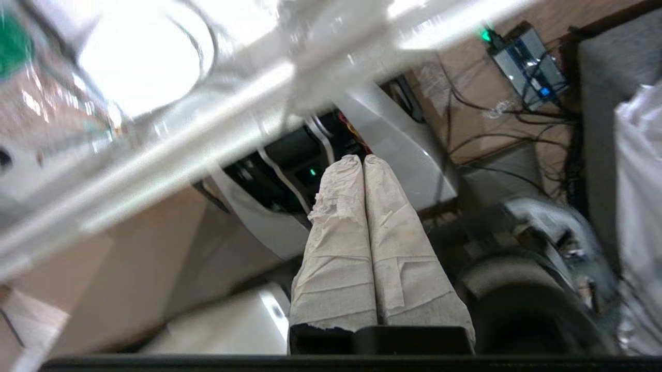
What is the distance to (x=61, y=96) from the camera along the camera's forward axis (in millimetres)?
420

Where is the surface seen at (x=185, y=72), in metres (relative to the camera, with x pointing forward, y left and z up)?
(0.413, 0.182, 0.141)

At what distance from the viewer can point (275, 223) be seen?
0.915m

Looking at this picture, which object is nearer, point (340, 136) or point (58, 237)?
point (58, 237)

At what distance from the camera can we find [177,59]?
403 millimetres

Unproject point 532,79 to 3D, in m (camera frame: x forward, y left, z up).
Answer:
(0.847, -0.507, 0.273)

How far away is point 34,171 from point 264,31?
518 millimetres

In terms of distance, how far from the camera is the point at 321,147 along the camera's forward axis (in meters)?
0.773

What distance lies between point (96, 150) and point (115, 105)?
88 mm

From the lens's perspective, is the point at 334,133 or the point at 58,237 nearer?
the point at 58,237

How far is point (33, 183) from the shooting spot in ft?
2.044

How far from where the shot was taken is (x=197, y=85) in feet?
1.448

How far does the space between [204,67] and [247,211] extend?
0.519 metres

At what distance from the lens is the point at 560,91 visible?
0.836 metres

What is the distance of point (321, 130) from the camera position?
2.449 ft

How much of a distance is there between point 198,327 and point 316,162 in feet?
1.511

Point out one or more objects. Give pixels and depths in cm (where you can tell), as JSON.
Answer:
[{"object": "brown floor", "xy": [466, 77]}, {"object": "small grey box", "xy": [527, 62], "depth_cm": 82.3}]
